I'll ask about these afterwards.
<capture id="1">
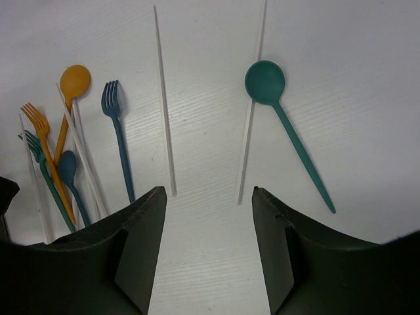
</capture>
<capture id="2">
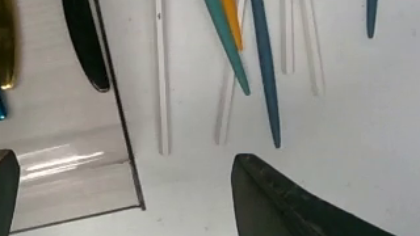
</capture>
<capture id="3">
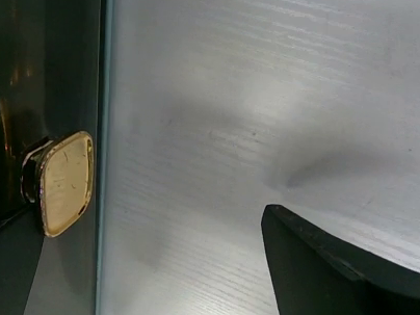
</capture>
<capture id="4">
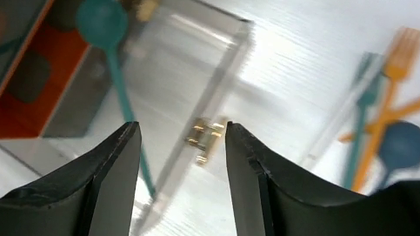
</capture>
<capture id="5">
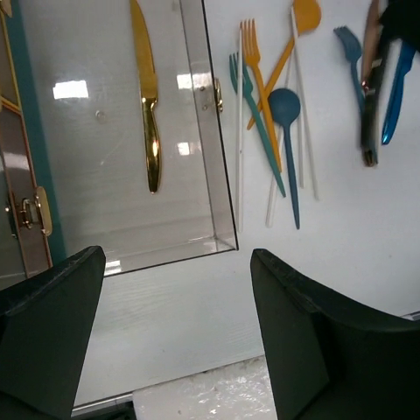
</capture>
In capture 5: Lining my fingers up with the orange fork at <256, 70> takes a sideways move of 8.3 cm right.
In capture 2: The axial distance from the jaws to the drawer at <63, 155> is 11.5 cm.
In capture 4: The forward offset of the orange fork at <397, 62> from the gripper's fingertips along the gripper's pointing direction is 13.9 cm.
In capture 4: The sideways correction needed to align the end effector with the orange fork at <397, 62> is 19.9 cm right.
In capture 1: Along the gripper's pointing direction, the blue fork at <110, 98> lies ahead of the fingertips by 18.1 cm.
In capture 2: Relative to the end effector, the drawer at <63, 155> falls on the left.
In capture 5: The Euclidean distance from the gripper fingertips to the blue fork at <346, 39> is 40.4 cm.
